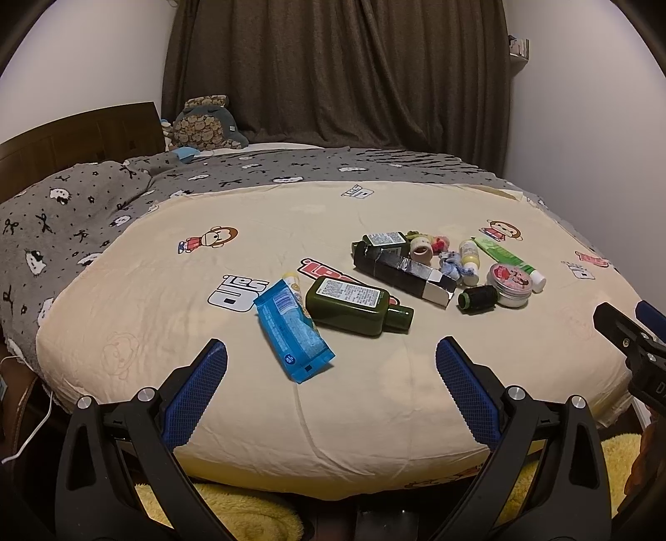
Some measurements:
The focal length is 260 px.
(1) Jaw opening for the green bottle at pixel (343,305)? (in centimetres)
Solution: 4.9 cm
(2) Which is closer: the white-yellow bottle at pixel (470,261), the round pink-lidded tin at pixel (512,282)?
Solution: the round pink-lidded tin
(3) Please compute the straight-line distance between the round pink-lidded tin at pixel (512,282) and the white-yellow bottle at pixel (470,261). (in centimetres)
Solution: 6.9 cm
